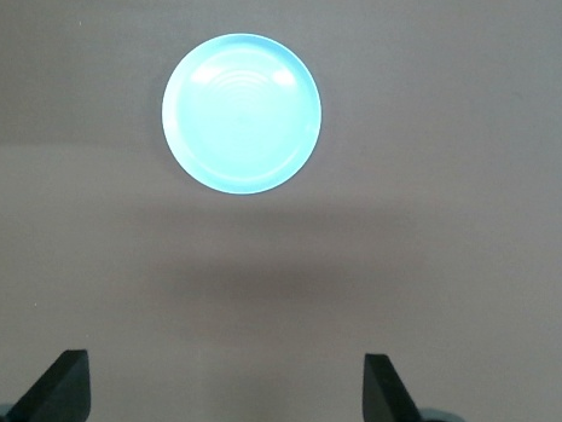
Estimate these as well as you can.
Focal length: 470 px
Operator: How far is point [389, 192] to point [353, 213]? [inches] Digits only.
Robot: 2.0
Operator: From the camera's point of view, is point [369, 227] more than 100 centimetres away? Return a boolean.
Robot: False
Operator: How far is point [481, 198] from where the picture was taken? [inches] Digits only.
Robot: 23.3
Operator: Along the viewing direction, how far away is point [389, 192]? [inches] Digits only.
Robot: 23.1
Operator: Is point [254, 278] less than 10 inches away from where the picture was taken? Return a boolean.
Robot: False
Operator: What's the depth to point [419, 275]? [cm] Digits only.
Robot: 60.8
